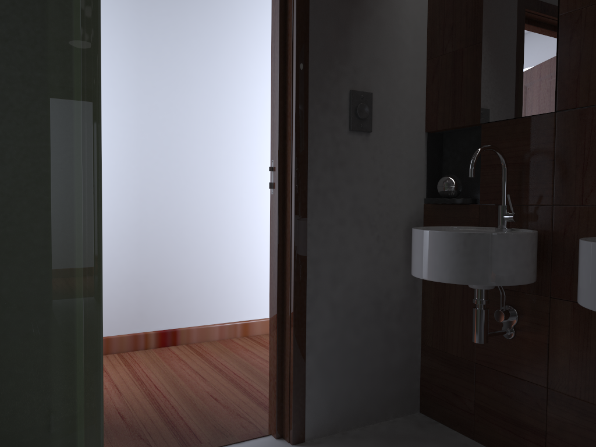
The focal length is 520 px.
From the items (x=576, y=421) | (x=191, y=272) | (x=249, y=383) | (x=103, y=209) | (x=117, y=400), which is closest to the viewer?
(x=576, y=421)

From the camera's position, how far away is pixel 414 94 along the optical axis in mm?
2261

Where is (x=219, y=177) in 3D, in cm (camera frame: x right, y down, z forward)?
(-53, -31, 351)

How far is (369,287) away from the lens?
86.1 inches

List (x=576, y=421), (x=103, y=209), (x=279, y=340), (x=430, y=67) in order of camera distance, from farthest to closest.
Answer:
(x=103, y=209) > (x=430, y=67) > (x=279, y=340) > (x=576, y=421)

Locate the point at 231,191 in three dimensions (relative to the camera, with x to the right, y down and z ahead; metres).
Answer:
(-0.45, -0.22, 3.55)

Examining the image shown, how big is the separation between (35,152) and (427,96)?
179 centimetres

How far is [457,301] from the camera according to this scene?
84.5 inches

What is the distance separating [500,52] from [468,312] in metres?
1.02

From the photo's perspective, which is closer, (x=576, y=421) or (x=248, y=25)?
(x=576, y=421)

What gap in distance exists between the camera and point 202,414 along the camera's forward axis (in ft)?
7.55

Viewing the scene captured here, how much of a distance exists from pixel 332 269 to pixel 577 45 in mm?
1160

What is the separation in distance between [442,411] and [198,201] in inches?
79.2

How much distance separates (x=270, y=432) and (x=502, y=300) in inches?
42.1

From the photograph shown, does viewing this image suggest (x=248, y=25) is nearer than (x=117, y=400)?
No

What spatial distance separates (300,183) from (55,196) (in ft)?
3.89

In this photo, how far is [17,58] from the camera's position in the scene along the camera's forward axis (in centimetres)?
86

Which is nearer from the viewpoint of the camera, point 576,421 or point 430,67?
point 576,421

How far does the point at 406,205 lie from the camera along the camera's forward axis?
7.44 feet

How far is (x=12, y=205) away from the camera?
869 millimetres

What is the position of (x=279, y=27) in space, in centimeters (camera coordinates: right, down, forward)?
(-7, -76, 201)

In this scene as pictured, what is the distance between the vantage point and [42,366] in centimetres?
90

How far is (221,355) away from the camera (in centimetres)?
318
